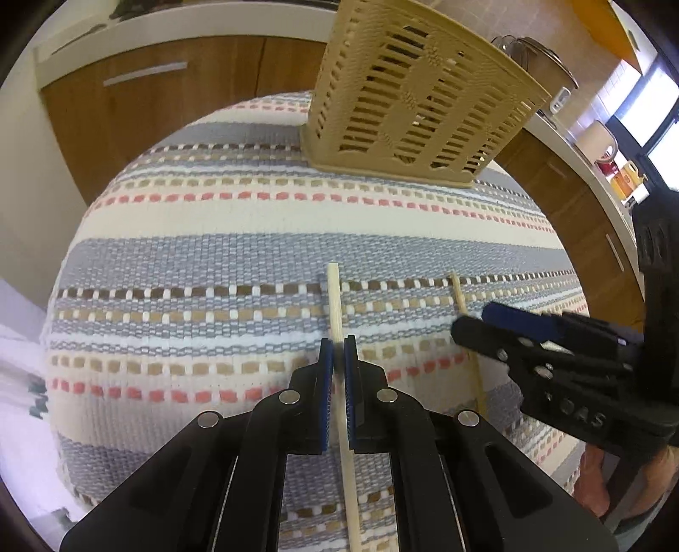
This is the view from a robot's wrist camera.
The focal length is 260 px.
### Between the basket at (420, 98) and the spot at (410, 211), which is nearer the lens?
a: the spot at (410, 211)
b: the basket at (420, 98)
b

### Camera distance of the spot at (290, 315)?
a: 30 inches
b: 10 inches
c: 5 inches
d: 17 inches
c

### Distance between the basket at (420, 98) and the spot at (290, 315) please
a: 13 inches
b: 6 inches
b

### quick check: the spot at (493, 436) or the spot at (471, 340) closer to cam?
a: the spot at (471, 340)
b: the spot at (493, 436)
b

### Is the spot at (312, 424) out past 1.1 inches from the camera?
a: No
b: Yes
b

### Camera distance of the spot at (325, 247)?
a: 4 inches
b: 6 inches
b

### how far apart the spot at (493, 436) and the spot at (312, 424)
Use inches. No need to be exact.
2 inches.

